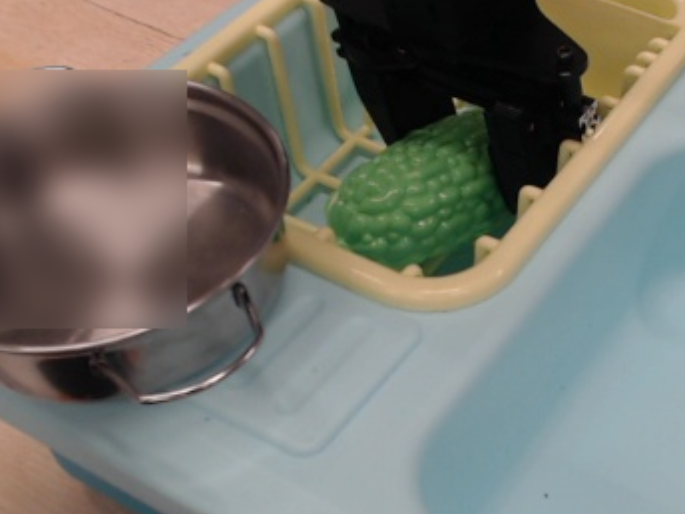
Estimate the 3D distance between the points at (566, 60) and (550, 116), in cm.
2.1
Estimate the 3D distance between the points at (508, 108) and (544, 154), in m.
0.042
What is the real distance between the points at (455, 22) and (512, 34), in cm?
1.9
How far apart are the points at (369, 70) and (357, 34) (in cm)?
1.4
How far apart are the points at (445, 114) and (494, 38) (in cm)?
7.4
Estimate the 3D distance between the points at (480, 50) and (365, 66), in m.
0.049
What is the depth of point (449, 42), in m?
0.360
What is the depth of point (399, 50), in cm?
39.5
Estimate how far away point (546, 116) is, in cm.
37.0
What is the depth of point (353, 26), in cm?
40.5
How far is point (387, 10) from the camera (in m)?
0.367
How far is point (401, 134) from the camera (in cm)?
41.7
